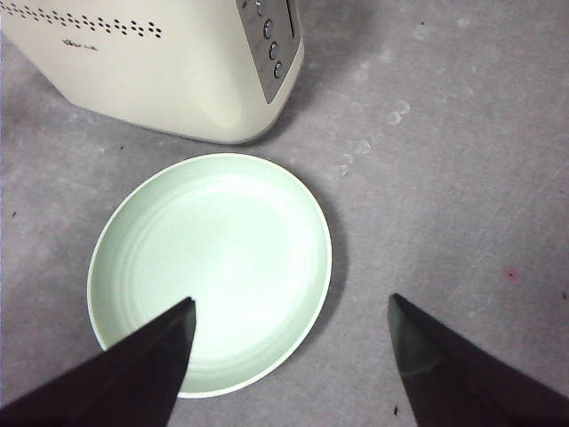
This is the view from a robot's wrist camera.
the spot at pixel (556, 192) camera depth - 330 mm
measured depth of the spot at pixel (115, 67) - 316 mm
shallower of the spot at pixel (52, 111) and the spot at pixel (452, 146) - The spot at pixel (452, 146)
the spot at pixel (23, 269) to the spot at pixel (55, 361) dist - 96 mm
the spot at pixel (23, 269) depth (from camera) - 370 mm
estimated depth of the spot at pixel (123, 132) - 425 mm
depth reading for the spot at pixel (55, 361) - 329 mm
